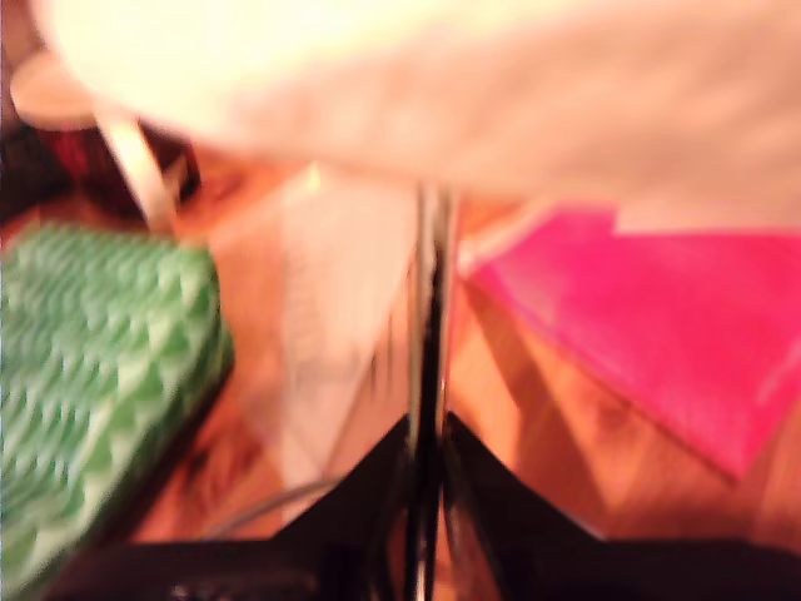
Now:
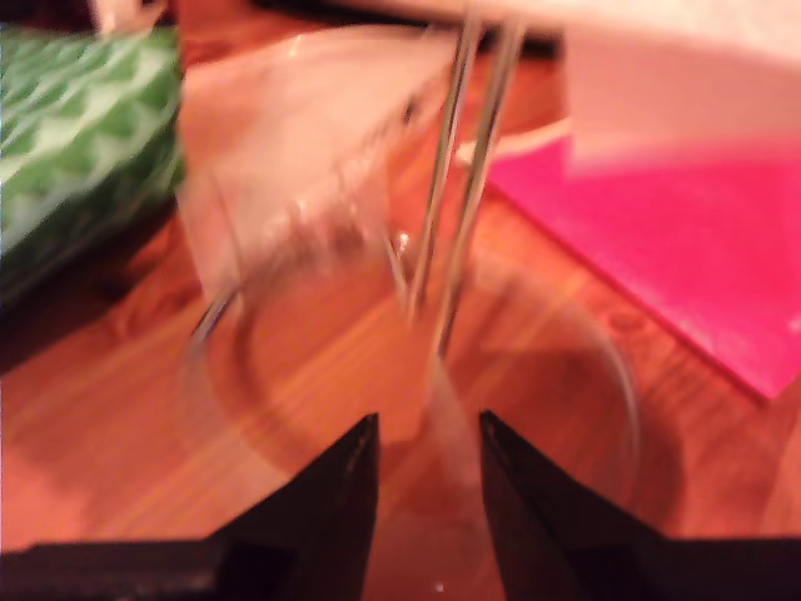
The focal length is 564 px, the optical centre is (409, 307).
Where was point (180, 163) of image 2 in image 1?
[226, 341]
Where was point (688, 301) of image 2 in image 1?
[666, 386]
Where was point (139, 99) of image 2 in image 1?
[188, 315]
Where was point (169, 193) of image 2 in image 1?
[222, 366]
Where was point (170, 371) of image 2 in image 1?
[248, 529]
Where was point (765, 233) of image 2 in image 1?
[738, 296]
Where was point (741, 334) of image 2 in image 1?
[714, 413]
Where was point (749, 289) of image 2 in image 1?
[722, 363]
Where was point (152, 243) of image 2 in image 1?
[215, 410]
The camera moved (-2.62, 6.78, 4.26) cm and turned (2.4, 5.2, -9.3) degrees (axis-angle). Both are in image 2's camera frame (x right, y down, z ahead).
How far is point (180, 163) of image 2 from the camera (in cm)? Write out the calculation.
Match in image 1: (226, 341)
Lens distortion: small
With the camera's turn undone = (226, 341) rotated by (-2.4, -5.2, 9.3) degrees = (162, 331)
Shift in y = 331 - 163 = 168 px
Pixels from centre = 331 - 307 = 24 px
Depth = (focal length · move down - pixels from centre · move ahead) / shift = (564 · 6.78 - 24 · 4.26) / 168 = (3823.92 - 102.24) / 168 = 3721.68 / 168 = 22.2 cm
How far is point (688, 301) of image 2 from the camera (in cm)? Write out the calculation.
Match in image 1: (666, 386)
Lens distortion: small
With the camera's turn undone = (666, 386) rotated by (-2.4, -5.2, 9.3) degrees = (591, 442)
Shift in y = 442 - 301 = 141 px
Pixels from centre = 442 - 307 = 135 px
Depth = (focal length · move down - pixels from centre · move ahead) / shift = (564 · 6.78 - 135 · 4.26) / 141 = (3823.92 - 575.1) / 141 = 3248.82 / 141 = 23.0 cm
